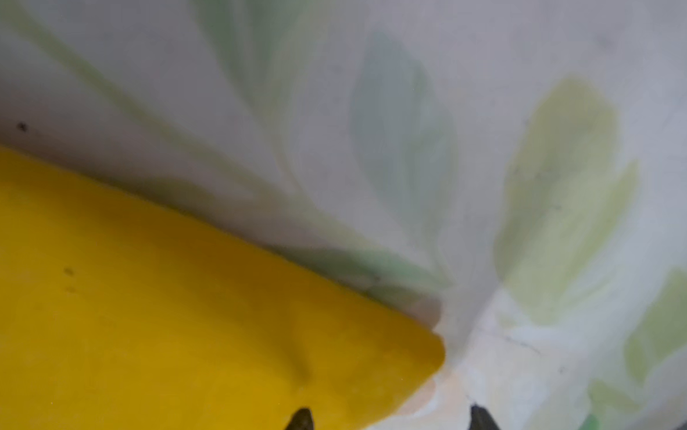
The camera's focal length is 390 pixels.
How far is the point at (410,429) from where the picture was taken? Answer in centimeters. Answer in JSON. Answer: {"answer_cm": 12.3}
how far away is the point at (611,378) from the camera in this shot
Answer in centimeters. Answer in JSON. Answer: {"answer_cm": 9.9}
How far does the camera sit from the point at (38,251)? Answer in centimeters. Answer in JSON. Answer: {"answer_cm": 9.2}
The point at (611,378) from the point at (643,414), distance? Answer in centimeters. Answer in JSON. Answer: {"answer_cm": 2.7}
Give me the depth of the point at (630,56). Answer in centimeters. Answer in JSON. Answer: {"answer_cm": 5.8}
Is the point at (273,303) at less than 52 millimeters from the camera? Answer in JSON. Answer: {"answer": false}
